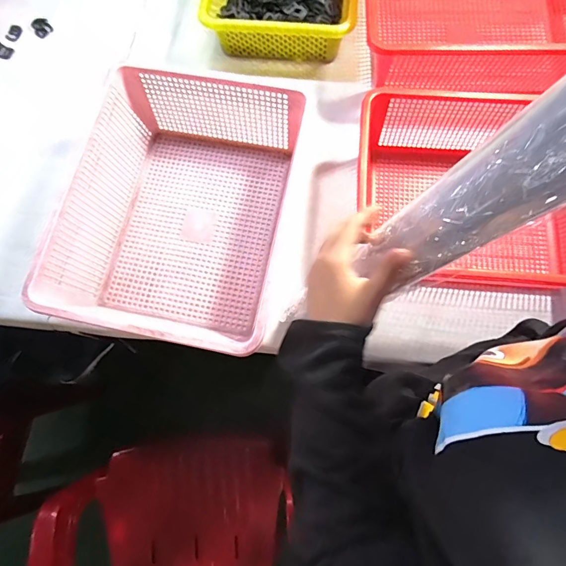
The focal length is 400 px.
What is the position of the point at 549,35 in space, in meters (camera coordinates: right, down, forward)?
(0.478, -0.444, 0.709)

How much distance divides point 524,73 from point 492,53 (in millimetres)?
93

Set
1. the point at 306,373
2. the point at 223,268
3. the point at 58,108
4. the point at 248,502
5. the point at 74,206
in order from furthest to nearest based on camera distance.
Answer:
the point at 248,502
the point at 58,108
the point at 223,268
the point at 74,206
the point at 306,373

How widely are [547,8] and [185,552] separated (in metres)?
1.254

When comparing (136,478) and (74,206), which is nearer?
(74,206)

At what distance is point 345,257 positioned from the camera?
0.320 meters

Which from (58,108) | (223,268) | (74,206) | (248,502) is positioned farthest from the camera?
(248,502)

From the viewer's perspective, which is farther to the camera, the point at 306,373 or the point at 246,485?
the point at 246,485

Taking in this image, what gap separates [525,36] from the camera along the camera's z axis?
71.9 cm

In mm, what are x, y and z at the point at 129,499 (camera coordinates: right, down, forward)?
(-333, 469, 856)

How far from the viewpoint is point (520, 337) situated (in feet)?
1.626

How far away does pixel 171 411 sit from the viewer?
1.310 m

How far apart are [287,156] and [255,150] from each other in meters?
0.054

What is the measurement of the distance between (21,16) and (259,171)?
1.854 ft

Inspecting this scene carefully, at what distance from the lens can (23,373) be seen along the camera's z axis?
1102 millimetres

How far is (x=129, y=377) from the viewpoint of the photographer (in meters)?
1.266

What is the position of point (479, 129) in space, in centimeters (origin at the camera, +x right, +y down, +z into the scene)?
(30.0, -23.4, 60.3)

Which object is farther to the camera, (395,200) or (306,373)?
(395,200)

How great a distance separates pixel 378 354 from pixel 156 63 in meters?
0.643

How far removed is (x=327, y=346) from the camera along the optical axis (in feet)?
1.031

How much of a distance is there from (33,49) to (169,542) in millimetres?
1017

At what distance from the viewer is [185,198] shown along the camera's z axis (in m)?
0.648

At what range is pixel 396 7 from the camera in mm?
738
